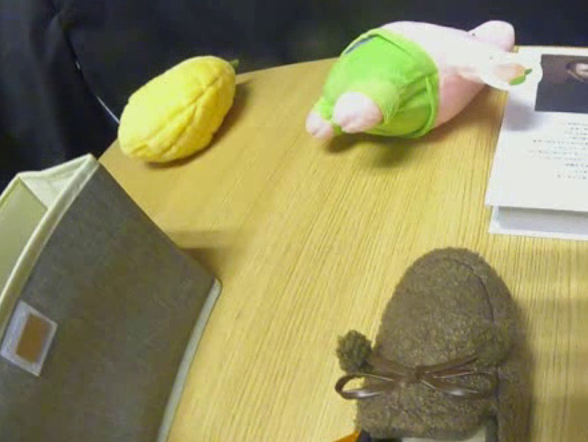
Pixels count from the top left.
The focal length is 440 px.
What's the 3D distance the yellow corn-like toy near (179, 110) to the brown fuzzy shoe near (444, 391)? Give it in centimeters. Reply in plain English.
The brown fuzzy shoe near (444, 391) lies at a distance from the yellow corn-like toy near (179, 110) of about 46.8 centimetres.
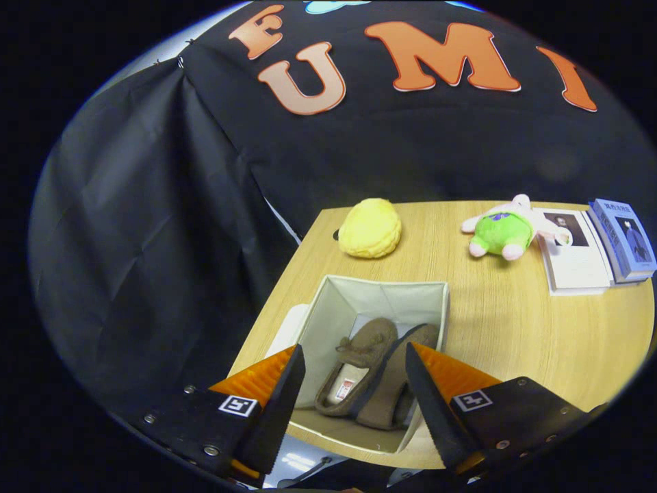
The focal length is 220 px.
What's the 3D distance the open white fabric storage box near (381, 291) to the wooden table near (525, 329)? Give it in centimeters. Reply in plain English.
The wooden table near (525, 329) lies at a distance from the open white fabric storage box near (381, 291) of about 27.9 centimetres.
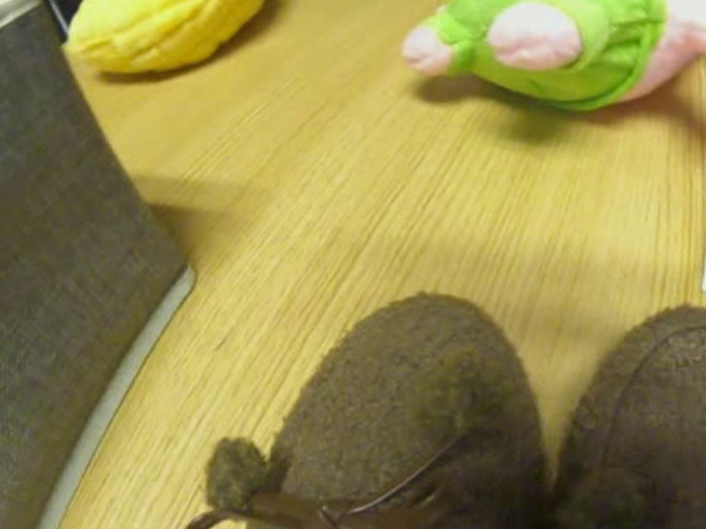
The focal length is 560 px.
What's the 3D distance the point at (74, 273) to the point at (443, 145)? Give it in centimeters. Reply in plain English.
The point at (443, 145) lies at a distance from the point at (74, 273) of about 19.8 centimetres.
